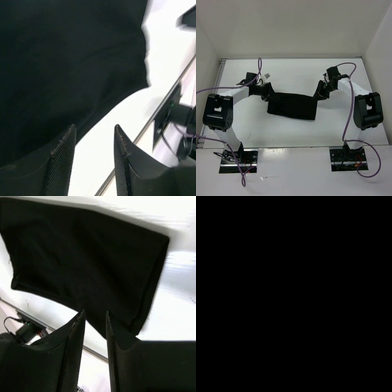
tool tip to the clothing located at <26, 53> along axis: 6 centimeters
the clothing located at <26, 53> offset left or right: left: 6 centimeters
